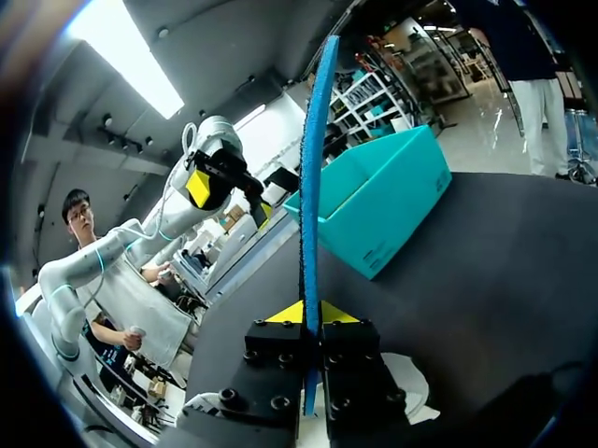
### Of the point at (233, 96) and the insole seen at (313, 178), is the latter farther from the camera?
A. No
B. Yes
A

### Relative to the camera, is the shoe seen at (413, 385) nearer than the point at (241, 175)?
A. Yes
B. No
A

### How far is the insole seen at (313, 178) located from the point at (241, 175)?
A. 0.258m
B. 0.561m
A

